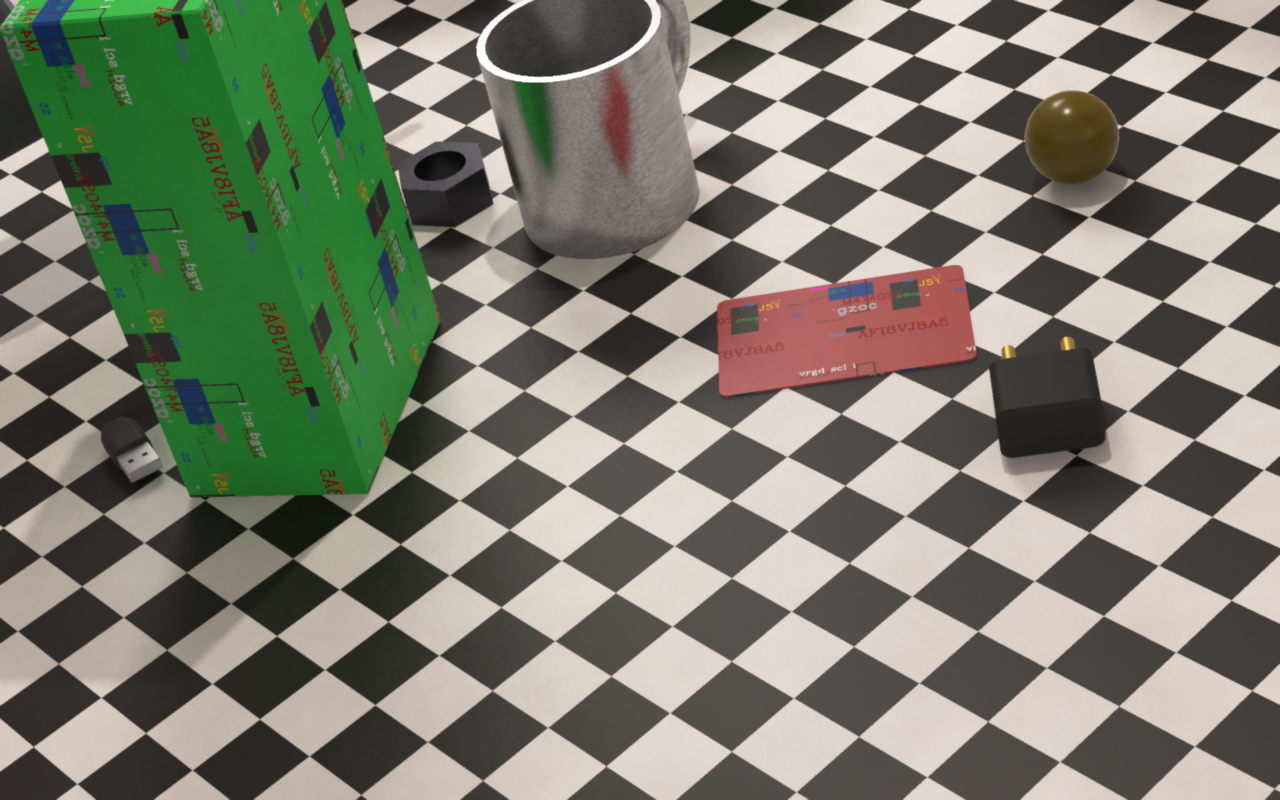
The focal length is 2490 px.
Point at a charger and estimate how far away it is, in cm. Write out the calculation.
Position in the image: (1047, 401)
Opposite edges: (994, 403), (1098, 389)
Apparent size = √((1098 - 994)² + (403 - 389)²) = 105 px
Real size ≈ 3.2 cm
Depth = focal length · real size / apparent size = 2490 · 3.2 / 105 = 75.9 cm
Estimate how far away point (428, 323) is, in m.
0.883
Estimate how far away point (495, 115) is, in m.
0.894
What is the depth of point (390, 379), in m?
0.846
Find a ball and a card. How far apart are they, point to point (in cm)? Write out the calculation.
Ball: pixel (1071, 137), depth ≈ 86.1 cm
Card: pixel (844, 331), depth ≈ 84.2 cm
Gap in the image plane ≈ 10.5 cm
Depth gap = 86.1 - 84.2 = 1.9 cm
Total distance = √(gap in the image plane² + depth gap²) = √(10.5² + 1.9²) = 10.7 cm
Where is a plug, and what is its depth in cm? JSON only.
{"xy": [130, 448], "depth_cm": 85.9}
